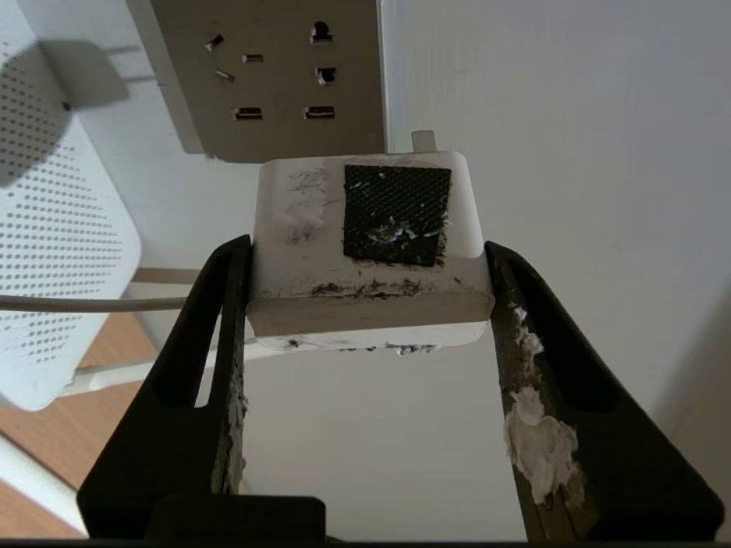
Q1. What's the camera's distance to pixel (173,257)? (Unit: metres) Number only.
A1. 0.325

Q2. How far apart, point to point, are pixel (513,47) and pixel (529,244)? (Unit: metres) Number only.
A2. 0.119

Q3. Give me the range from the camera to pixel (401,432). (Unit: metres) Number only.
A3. 0.490

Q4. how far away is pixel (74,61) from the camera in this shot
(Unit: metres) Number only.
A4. 0.235

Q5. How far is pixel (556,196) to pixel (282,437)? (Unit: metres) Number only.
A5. 0.377

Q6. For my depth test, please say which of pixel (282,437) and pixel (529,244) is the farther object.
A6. pixel (282,437)

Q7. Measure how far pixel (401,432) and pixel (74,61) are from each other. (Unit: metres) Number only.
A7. 0.401

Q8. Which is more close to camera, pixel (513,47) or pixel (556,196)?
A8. pixel (513,47)

